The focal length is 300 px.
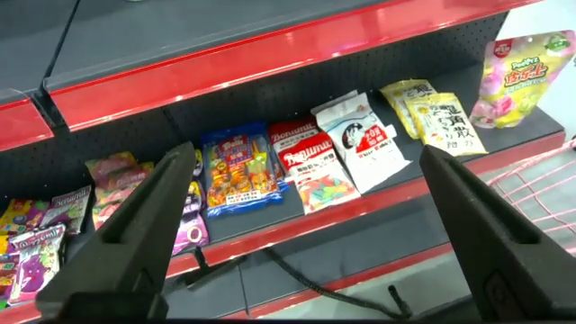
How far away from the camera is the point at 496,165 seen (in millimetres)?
683

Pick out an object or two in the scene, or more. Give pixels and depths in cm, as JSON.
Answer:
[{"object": "snack bags", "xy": [315, 166], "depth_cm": 65.5}]

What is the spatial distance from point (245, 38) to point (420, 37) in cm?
59.9

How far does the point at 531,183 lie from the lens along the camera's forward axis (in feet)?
3.683

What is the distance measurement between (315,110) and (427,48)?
1.092 feet

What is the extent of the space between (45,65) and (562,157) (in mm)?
1615

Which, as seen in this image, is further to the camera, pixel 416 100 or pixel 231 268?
pixel 231 268

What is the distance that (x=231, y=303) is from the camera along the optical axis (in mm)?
929

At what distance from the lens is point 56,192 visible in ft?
2.513

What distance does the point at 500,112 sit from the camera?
67.1 centimetres

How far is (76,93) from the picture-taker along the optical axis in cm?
28.7

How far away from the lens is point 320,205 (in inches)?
25.01

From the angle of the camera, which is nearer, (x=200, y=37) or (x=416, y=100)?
(x=200, y=37)

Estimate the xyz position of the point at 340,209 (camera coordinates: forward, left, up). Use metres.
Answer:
(0.641, -0.114, -0.088)

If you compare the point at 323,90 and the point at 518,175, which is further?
the point at 518,175

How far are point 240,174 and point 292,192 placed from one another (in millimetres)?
126

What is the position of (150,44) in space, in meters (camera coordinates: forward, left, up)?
(0.308, 0.144, 0.131)

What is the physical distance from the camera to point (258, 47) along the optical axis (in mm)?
295
